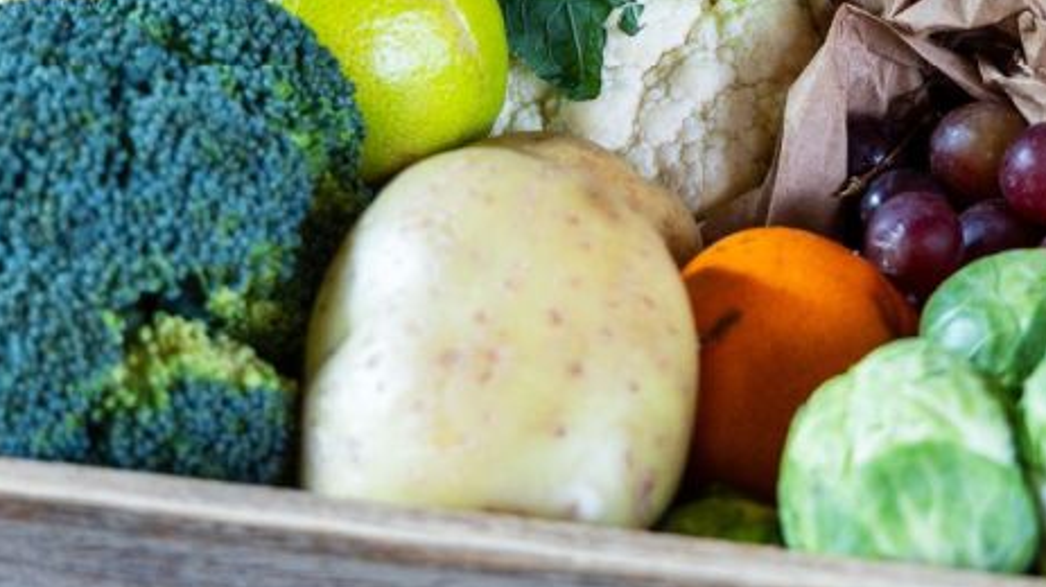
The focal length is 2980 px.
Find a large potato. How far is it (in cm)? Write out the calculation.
Location: (502, 351)
Edge pixels: (317, 310), (696, 387)
Span in pixels = √((696 − 317)² + (387 − 310)²) = 387 px
Physical span ≈ 6.9 cm
Depth = focal length × physical span / span in pixels = 2980 × 6.9 / 387 = 53.1 cm
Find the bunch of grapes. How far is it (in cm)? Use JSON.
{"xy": [1010, 199], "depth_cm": 60.3}
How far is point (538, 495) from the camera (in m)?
0.519
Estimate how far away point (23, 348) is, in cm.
51.9
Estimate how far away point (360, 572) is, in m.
0.504
